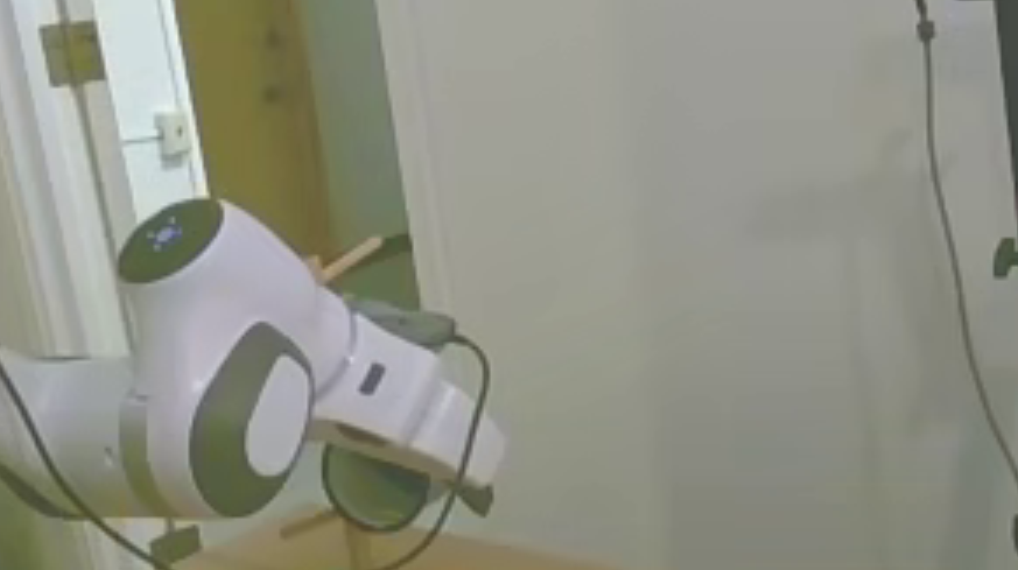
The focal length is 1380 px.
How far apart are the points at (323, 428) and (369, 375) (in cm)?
4.4
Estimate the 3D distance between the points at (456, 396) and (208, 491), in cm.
18.3
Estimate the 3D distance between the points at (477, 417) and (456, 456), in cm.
2.9
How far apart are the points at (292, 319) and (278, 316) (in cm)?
1.1
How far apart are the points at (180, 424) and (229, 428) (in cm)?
2.6
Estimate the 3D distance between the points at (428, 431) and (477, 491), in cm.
13.7
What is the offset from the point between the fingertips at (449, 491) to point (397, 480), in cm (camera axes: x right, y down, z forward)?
-3.9, -0.8, 0.0
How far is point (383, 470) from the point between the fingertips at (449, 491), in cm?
5.4
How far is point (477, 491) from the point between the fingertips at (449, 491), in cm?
5.7
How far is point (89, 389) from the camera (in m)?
0.779
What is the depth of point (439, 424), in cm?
85.6
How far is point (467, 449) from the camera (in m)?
0.870
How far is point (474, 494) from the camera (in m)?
0.975
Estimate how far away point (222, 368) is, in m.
0.751
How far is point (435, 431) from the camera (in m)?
0.854
